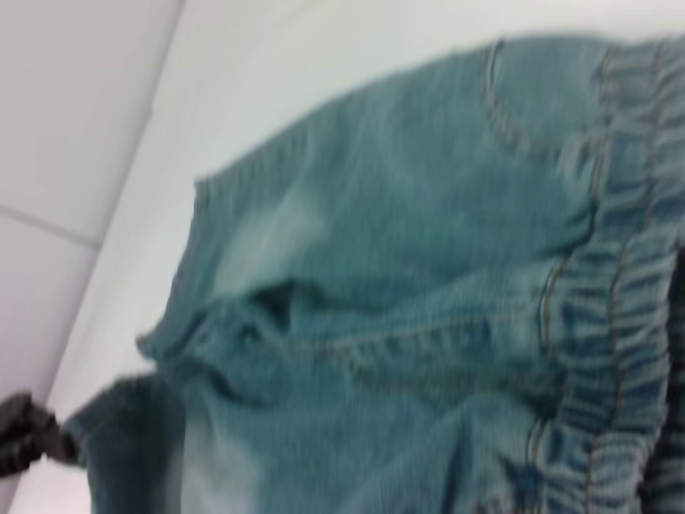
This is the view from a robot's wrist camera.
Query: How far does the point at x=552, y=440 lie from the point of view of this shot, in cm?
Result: 24 cm
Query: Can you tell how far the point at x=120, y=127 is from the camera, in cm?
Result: 94 cm
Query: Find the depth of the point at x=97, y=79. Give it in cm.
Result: 92 cm
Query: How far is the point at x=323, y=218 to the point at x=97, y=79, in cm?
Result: 65 cm
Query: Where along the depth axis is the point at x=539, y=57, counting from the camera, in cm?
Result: 29 cm
